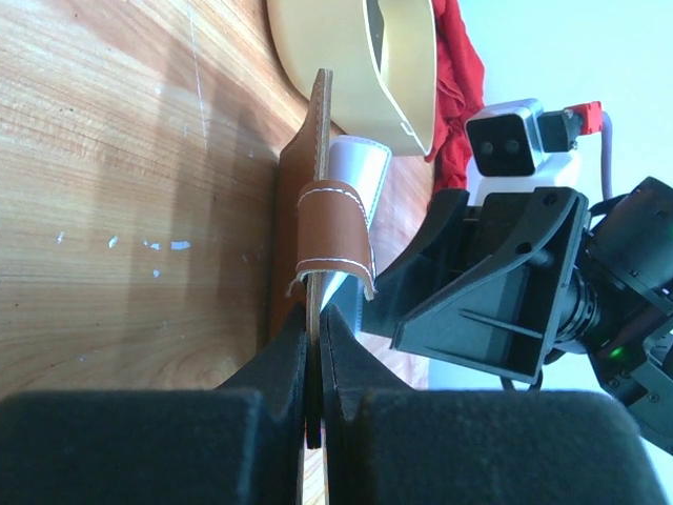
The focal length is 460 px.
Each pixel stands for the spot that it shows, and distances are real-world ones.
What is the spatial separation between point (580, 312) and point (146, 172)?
254 mm

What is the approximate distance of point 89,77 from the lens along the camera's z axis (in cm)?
10.5

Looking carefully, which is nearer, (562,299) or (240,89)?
(240,89)

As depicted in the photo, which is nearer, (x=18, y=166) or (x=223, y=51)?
(x=18, y=166)

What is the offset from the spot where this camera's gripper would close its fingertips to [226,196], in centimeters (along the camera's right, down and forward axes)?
(-3.4, -4.0, 1.2)

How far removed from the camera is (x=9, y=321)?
3.46 inches

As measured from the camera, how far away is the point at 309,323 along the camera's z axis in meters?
0.12

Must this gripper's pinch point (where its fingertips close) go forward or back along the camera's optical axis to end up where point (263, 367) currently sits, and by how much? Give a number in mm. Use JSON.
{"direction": "back", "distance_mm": 57}

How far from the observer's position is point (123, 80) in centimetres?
11.4

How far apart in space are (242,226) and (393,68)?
0.708 ft

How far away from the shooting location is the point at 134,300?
0.12 m

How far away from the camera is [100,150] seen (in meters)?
0.11

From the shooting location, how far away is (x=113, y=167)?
0.11 metres

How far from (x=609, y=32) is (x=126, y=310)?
818mm

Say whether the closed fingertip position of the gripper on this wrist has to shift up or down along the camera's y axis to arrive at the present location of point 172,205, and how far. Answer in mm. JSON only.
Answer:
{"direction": "up", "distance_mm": 34}

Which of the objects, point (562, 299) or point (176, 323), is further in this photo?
point (562, 299)

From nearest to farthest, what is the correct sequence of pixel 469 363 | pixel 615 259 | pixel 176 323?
pixel 176 323
pixel 469 363
pixel 615 259

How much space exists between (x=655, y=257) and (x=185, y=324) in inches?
10.55

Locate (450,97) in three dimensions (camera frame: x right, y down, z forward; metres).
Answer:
(0.151, -0.206, 0.610)

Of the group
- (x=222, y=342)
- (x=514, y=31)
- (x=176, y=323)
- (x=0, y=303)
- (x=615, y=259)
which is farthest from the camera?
(x=514, y=31)

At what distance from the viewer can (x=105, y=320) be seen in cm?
11.1

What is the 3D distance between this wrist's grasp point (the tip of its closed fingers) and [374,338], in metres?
0.23

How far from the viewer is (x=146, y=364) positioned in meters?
0.12

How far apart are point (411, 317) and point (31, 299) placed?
0.15m

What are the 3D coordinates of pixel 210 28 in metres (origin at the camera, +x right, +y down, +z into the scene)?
(-0.042, -0.074, 0.149)

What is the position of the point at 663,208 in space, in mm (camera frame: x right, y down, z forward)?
(191, -26, 270)
